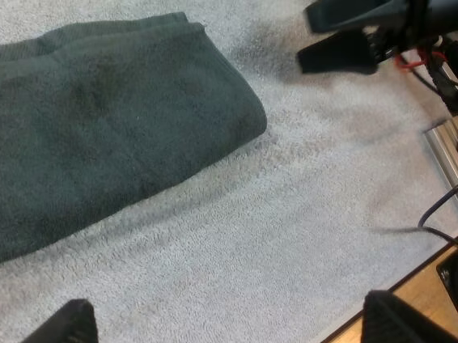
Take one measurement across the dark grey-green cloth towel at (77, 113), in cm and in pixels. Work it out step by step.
Real span ≈ 15.0 cm
Edges: (52, 32), (108, 215)
Span in the image = √((108 - 52)² + (215 - 32)²) = 191 px
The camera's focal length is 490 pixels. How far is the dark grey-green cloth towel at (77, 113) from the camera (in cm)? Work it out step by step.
Depth = focal length · real span / span in the image = 490 · 15.0 / 191 = 38.5 cm
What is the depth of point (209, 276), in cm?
38.2
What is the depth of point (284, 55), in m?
0.516
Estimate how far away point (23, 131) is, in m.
0.345
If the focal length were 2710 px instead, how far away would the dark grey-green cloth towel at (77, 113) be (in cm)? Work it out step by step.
Depth = focal length · real span / span in the image = 2710 · 15.0 / 191 = 212.8 cm
